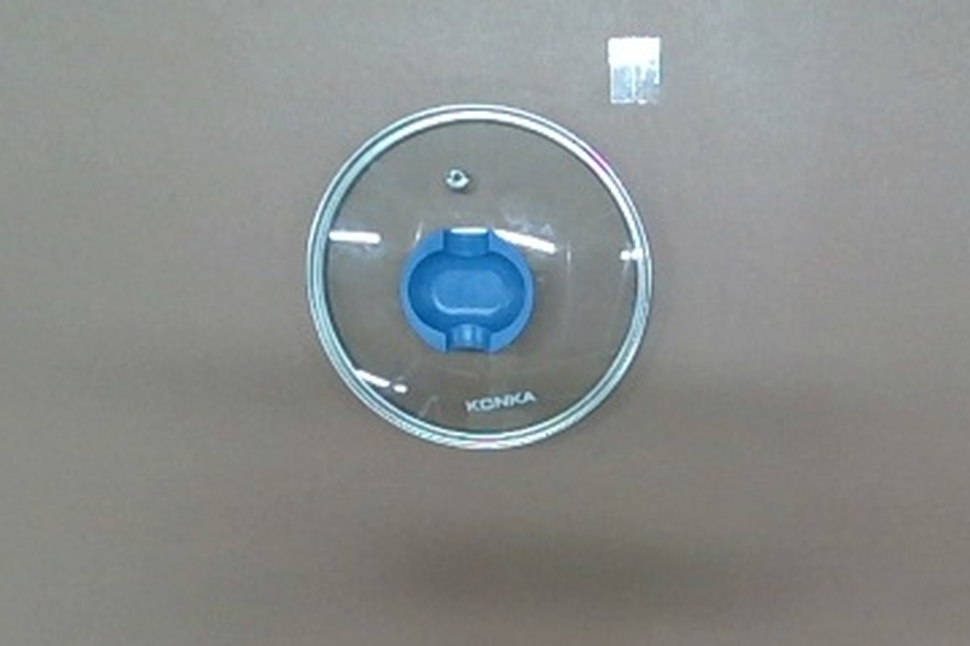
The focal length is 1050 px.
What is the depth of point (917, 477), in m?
0.558
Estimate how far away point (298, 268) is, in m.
0.525
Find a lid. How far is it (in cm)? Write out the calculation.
Location: (479, 277)
Endpoints: (479, 106), (479, 447)
Span in pixels = 447 - 106 = 341 px
True span: about 16.8 cm
Distance from the camera = focal length * true span / span in pixels = 1050 * 16.8 / 341 = 51.7 cm
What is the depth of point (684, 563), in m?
0.568
